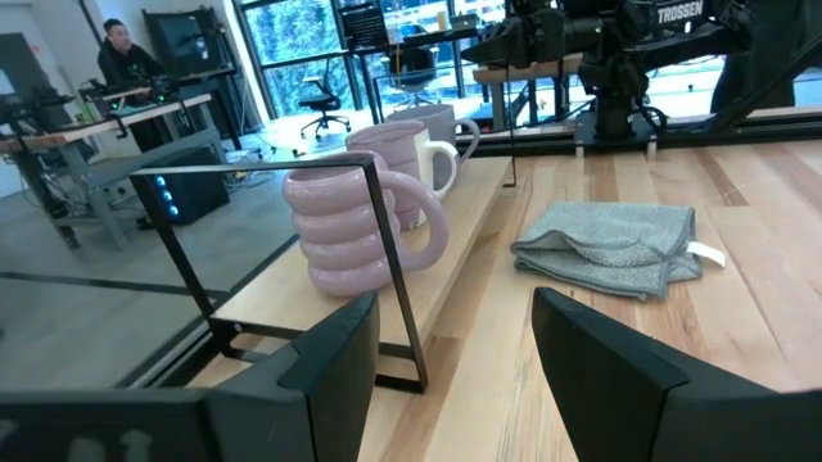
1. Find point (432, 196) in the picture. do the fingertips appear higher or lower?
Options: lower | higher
lower
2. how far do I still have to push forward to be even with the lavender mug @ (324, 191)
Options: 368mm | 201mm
201mm
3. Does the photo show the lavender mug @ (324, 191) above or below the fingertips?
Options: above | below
above
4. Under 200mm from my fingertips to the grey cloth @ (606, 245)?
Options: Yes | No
No
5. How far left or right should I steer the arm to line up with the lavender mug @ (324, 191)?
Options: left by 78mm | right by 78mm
left by 78mm
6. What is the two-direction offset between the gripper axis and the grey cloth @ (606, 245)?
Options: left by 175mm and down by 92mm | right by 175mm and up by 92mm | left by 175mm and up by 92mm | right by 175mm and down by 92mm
right by 175mm and down by 92mm
